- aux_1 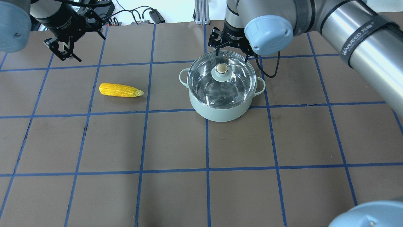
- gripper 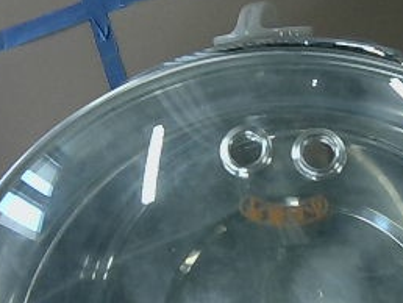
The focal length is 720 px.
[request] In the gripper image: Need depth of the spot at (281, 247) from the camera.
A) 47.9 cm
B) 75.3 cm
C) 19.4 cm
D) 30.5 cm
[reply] D) 30.5 cm
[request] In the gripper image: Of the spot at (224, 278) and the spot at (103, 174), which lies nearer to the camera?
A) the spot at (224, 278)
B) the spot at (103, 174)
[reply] B) the spot at (103, 174)
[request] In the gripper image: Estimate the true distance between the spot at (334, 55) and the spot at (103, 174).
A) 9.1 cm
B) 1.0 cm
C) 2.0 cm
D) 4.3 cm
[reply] A) 9.1 cm
